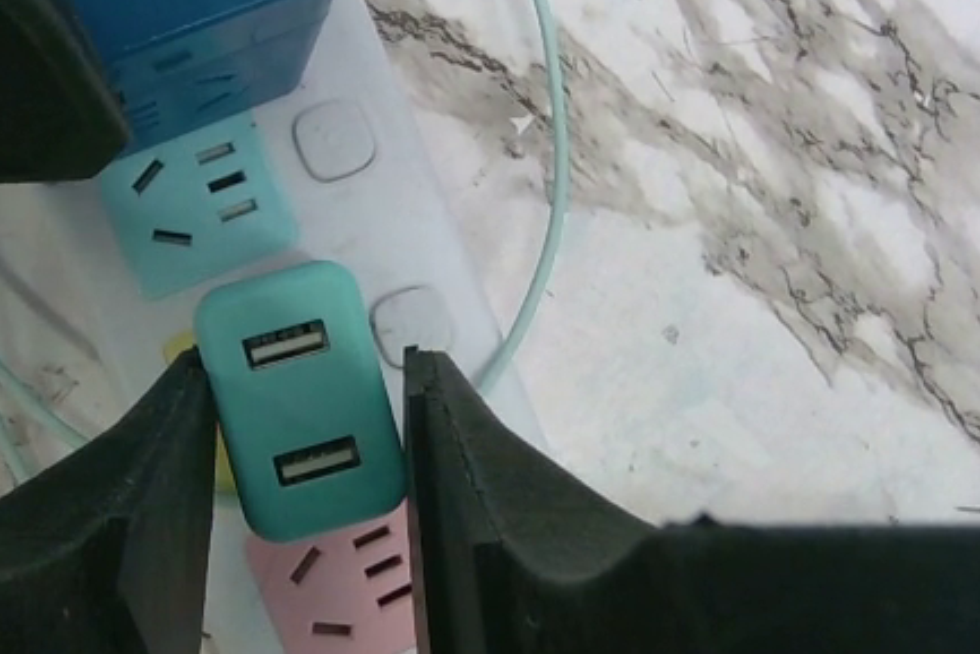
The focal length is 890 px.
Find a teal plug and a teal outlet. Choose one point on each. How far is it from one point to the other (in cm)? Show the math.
Teal plug: pixel (288, 347), depth ≈ 13.3 cm
Teal outlet: pixel (198, 204), depth ≈ 19.1 cm
Offset across the image ≈ 3.5 cm
Depth offset = 19.1 − 13.3 = 5.8 cm
Distance = √(offset across the image² + depth offset²) = √(3.5² + 5.8²) = 6.8 cm
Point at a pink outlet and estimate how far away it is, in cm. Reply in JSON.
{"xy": [338, 589], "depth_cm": 20.0}
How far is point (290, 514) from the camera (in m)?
0.132
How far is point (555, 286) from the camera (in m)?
0.222
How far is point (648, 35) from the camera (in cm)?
23.2
